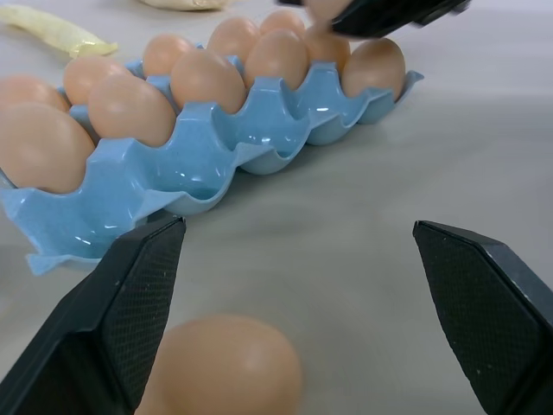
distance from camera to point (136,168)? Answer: 153 millimeters
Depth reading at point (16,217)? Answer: 134 millimeters
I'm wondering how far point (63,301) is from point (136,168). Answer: 101 millimeters
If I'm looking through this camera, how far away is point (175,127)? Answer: 163 millimeters
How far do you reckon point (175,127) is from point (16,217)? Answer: 75 millimeters
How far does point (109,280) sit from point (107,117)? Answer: 122 millimeters
